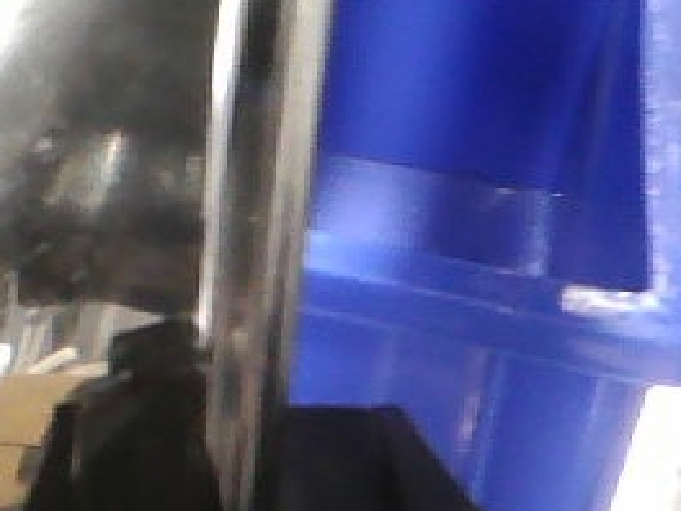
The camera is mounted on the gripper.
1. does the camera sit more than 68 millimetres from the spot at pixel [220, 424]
yes
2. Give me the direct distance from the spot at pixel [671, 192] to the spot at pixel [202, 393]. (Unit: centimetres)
Around 26 centimetres.
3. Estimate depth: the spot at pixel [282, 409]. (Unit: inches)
4 inches, roughly.
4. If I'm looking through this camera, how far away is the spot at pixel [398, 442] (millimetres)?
Close to 112 millimetres.
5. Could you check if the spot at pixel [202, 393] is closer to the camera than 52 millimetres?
no
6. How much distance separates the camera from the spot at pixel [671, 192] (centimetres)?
I'd estimate 35 centimetres.
